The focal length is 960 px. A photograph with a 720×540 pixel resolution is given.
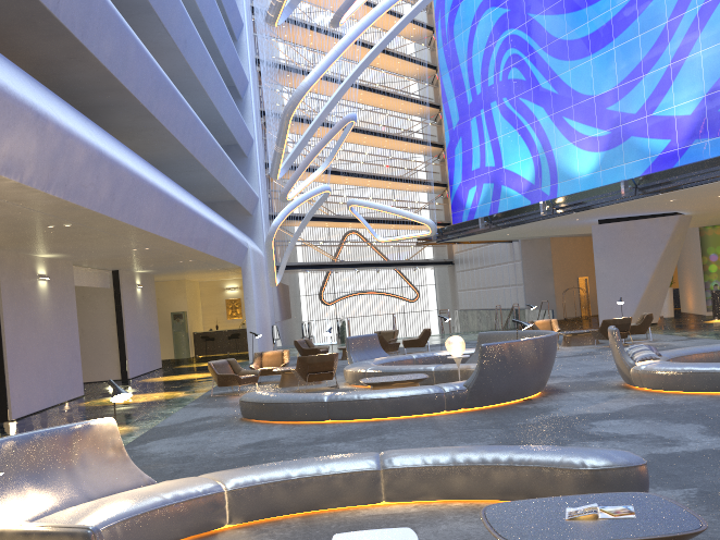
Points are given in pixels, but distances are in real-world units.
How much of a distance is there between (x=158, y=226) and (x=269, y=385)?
17.3ft

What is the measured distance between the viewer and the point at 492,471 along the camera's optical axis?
25.9ft

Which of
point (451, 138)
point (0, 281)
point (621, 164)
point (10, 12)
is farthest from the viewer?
point (451, 138)

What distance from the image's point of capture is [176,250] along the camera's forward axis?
79.2ft

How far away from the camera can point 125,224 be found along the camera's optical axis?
16.6 meters

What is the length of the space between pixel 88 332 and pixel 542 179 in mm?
17916

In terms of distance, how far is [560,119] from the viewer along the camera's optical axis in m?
35.6

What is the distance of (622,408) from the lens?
13266 mm

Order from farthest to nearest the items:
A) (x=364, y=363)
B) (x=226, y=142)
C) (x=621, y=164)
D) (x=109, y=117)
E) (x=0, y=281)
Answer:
(x=226, y=142), (x=621, y=164), (x=109, y=117), (x=364, y=363), (x=0, y=281)

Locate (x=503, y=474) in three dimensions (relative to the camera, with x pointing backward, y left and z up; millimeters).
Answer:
(-7844, -1164, -1663)

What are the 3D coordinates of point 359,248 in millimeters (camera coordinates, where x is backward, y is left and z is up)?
(-54581, 41, 1185)

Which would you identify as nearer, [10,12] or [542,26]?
[10,12]

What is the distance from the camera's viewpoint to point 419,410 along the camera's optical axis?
46.4 ft

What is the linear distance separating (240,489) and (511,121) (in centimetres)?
3307

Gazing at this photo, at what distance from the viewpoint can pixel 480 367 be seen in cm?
1435

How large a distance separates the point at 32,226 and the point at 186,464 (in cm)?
608

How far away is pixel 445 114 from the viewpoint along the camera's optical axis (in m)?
45.2

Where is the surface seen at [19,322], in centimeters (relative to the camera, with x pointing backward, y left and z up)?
(-1995, 715, -111)

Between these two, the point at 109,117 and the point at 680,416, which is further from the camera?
the point at 109,117

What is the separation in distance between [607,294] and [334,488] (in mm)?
30274

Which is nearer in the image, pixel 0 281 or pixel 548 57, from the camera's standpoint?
pixel 0 281

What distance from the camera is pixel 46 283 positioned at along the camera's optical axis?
22.1 metres

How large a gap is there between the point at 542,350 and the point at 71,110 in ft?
26.0
